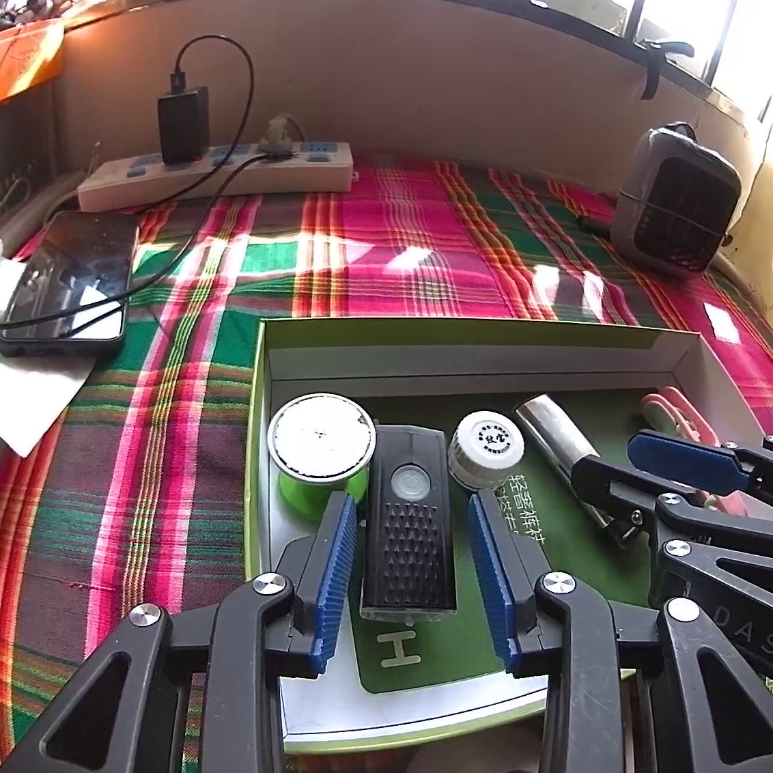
- Given that the small white cap at column 487, row 443 won't move, must the spool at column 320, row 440 go left or right to reach it?
- right
- Is the 3.8 centimetres opening of the gripper too small for the small white cap at column 487, row 443?
- no
